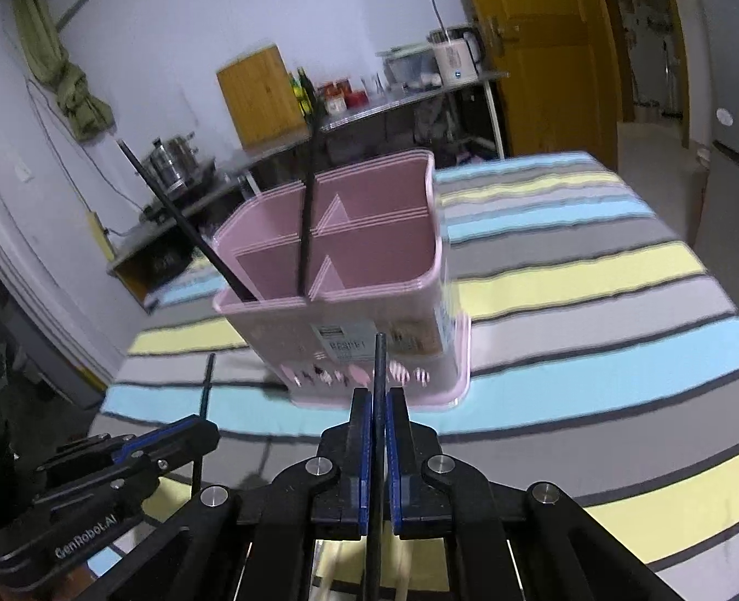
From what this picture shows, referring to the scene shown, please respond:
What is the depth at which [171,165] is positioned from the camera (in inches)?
43.96

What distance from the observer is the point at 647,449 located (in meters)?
0.14

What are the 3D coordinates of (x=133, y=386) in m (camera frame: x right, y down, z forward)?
(-0.319, 0.112, 0.362)

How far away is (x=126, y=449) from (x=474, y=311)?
262 mm

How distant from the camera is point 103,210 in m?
1.18

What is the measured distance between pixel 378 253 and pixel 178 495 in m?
0.27

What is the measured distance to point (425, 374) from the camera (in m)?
0.20

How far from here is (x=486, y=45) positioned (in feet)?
3.43

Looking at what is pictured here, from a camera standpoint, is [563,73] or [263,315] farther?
[563,73]

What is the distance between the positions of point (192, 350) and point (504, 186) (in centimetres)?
45.8

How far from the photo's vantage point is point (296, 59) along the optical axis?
4.078 feet

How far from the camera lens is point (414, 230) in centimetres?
18.0

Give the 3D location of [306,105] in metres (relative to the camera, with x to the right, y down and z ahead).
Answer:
(-0.290, -0.899, 1.345)

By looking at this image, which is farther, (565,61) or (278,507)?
(565,61)

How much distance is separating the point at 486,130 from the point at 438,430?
152.2cm

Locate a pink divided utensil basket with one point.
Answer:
(377,287)

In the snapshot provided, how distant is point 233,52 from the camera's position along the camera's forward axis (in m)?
1.15

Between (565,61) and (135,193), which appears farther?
(135,193)
